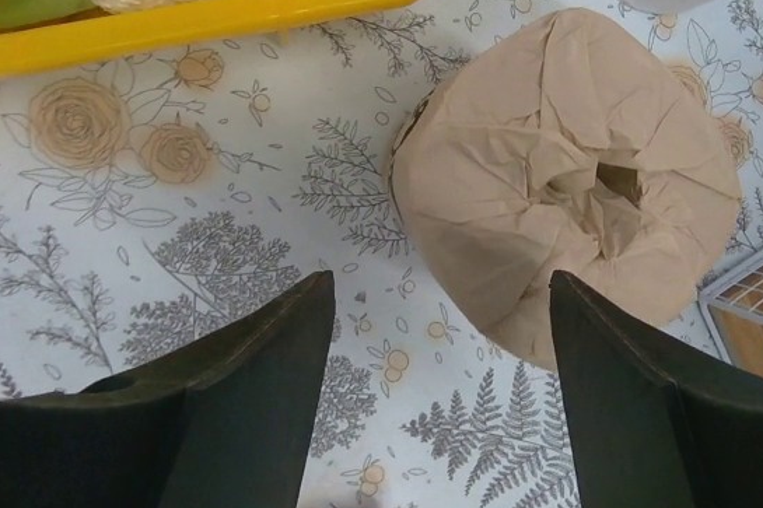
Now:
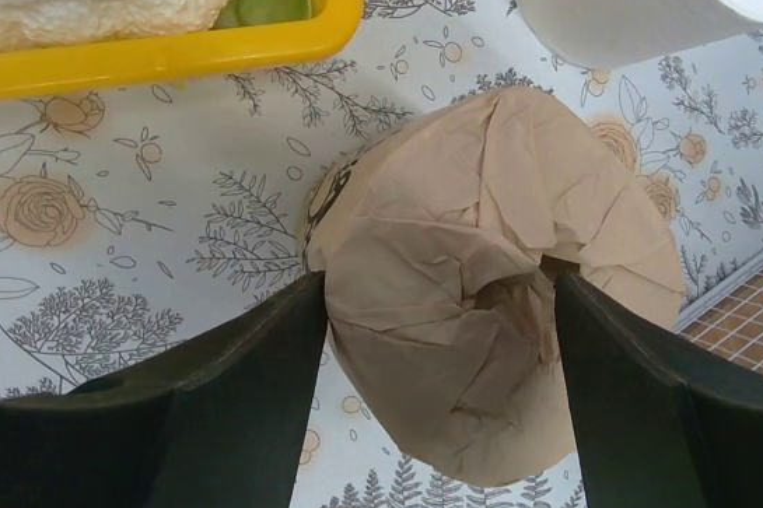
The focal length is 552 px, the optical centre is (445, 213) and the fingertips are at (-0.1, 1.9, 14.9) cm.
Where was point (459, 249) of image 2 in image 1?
[524, 149]
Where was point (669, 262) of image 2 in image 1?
[725, 169]
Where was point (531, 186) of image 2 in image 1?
[586, 95]
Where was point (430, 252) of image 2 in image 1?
[498, 153]
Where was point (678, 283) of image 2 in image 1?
[736, 192]
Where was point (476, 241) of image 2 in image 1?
[538, 140]
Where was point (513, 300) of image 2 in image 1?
[576, 206]
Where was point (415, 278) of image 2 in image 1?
[487, 177]
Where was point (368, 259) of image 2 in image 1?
[446, 162]
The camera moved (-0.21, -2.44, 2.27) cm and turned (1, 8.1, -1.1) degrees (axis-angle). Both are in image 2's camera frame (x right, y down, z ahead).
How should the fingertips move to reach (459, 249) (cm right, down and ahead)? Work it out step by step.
Match in image 1: (524, 149)
Lens distortion: small
With the camera's turn undone = (524, 149) rotated by (-1, -8.1, 1.1) degrees = (446, 160)
Disparity in y = 160 - 249 = -89 px
Pixels from centre = 160 - 213 = -53 px
Depth = (focal length * move down - pixels from centre * move ahead) / disparity = (552 * (-2.44) - (-53) * 2.27) / (-89) = (-1346.88 - (-120.31)) / (-89) = -1226.57 / (-89) = 13.8 cm
Right of the camera = (x - centre x) * depth / focal length = (459 - 445) * 13.8 / 552 = 0.4 cm
Down from the camera = (y - centre y) * depth / focal length = (249 - 213) * 13.8 / 552 = 0.9 cm
Offset = (right, down, depth) - fingertips = (0.4, 0.9, 13.8) - (-0.1, 1.9, 14.9) = (0.5, -1.0, -1.1) cm
Between the fingers? maybe
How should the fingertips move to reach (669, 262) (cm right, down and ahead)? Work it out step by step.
Match in image 1: (725, 169)
Lens distortion: small
With the camera's turn undone = (725, 169) rotated by (-1, -8.1, 1.1) degrees = (633, 185)
Disparity in y = 185 - 262 = -77 px
Pixels from centre = 185 - 213 = -28 px
Depth = (focal length * move down - pixels from centre * move ahead) / disparity = (552 * (-2.44) - (-28) * 2.27) / (-77) = (-1346.88 - (-63.56)) / (-77) = -1283.32 / (-77) = 16.7 cm
Right of the camera = (x - centre x) * depth / focal length = (669 - 445) * 16.7 / 552 = 6.8 cm
Down from the camera = (y - centre y) * depth / focal length = (262 - 213) * 16.7 / 552 = 1.5 cm
Offset = (right, down, depth) - fingertips = (6.8, 1.5, 16.7) - (-0.1, 1.9, 14.9) = (6.9, -0.4, 1.8) cm
Between the fingers? no
